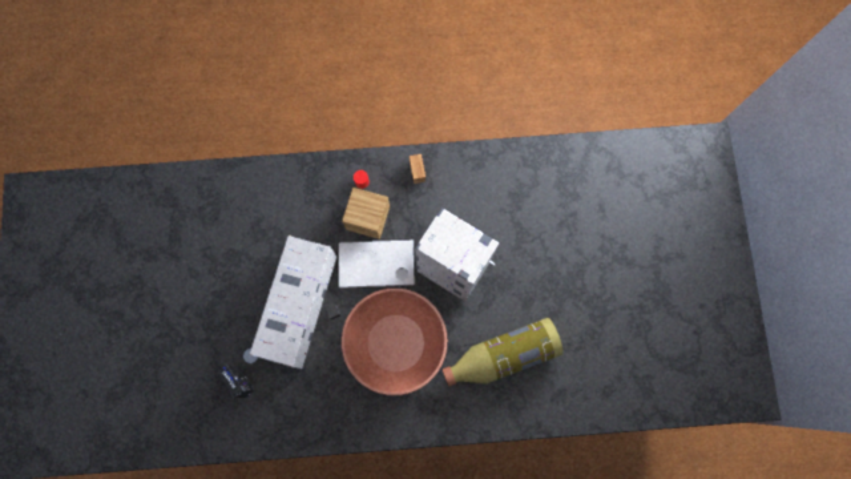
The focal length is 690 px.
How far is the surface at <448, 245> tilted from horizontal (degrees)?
0°
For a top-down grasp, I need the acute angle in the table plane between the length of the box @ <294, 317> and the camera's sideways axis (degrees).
75°
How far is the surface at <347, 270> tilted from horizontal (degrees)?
0°
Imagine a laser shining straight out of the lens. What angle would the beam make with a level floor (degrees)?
78°
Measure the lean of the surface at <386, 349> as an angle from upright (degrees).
90°
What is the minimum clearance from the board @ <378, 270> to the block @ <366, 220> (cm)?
0.8 centimetres
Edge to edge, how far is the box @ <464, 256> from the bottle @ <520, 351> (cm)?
7.6 centimetres
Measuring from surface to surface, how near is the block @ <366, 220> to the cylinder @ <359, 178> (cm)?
1.8 centimetres
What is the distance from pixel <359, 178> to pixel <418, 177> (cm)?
10.2 centimetres
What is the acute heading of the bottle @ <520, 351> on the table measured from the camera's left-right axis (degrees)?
20°
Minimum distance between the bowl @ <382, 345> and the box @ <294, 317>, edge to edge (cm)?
5.6 centimetres
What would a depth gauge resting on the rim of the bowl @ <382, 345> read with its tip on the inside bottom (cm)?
5.6 centimetres
